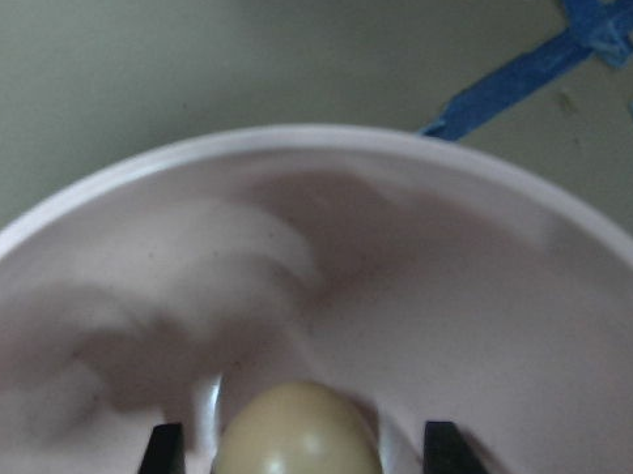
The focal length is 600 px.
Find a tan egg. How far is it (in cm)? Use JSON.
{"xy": [297, 473], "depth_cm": 12.7}
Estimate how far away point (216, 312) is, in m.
0.154
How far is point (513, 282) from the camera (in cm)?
13.8
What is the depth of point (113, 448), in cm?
15.1
